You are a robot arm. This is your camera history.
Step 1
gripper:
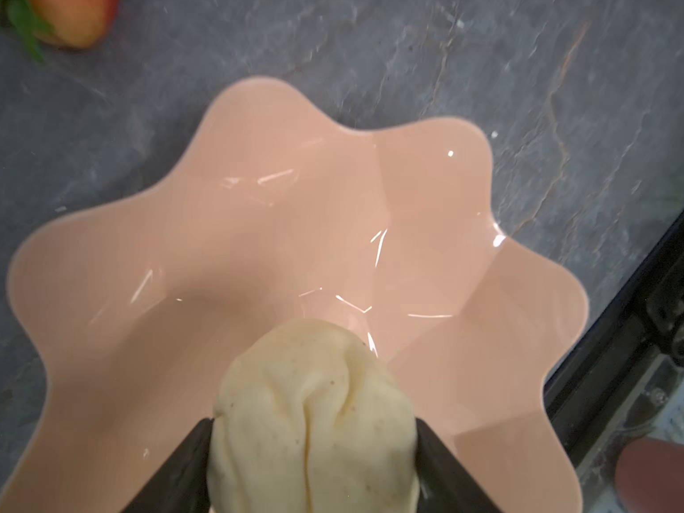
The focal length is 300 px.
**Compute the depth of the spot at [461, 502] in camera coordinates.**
63 mm

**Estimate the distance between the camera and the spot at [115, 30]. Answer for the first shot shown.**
158 mm

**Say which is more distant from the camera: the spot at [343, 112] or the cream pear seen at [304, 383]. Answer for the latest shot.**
the spot at [343, 112]

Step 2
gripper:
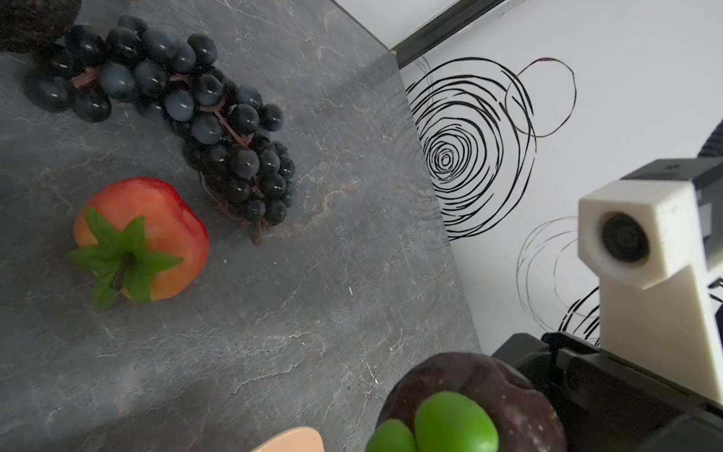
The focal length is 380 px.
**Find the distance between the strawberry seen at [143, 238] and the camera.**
184 mm

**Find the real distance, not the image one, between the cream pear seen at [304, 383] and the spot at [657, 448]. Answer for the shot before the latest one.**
300 mm

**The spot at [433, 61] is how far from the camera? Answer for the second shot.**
776 mm

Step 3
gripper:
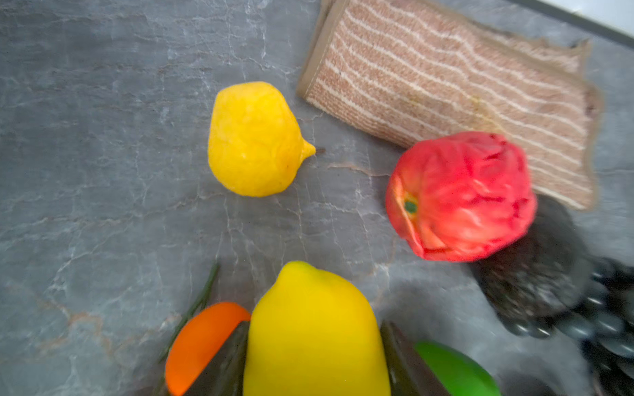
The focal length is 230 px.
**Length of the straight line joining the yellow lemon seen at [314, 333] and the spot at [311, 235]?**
82 mm

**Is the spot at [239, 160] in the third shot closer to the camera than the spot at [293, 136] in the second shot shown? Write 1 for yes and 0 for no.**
1

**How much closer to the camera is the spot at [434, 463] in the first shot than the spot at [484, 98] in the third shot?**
107 mm

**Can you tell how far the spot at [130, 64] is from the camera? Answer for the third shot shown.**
147 mm

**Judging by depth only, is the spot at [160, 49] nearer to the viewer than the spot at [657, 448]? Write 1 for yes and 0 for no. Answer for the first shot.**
1

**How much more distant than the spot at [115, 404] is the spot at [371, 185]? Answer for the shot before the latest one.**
308 mm

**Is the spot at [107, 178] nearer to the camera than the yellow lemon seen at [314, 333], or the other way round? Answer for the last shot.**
the yellow lemon seen at [314, 333]

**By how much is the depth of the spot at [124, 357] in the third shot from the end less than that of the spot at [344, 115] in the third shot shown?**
34 mm

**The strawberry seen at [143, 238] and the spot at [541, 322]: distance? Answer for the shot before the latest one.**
643 mm

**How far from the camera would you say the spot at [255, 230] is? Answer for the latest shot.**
149 mm

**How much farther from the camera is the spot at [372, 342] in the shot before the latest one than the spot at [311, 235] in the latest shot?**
230 mm

